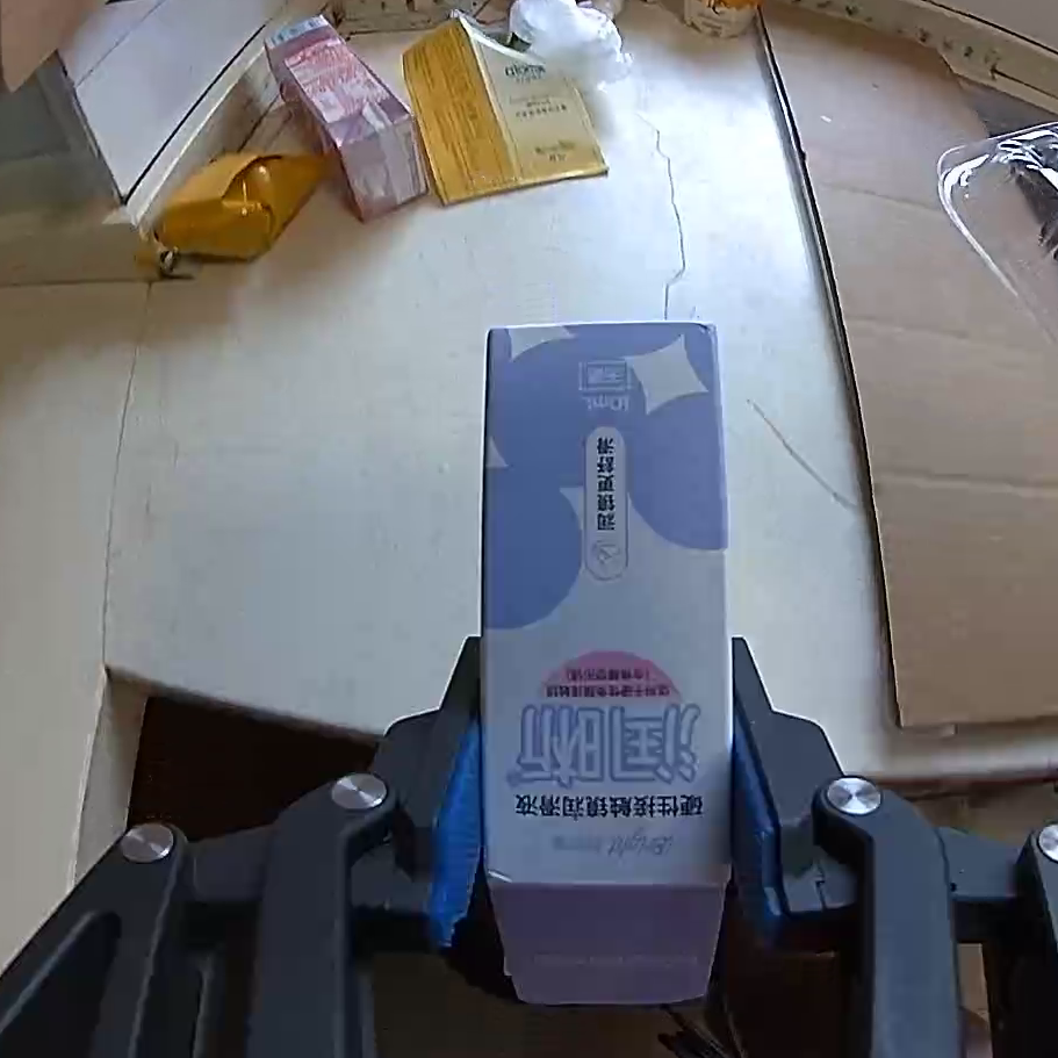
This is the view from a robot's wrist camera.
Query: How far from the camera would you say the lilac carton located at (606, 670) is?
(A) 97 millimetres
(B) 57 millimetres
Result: A
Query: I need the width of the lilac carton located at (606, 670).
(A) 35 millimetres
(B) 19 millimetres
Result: A
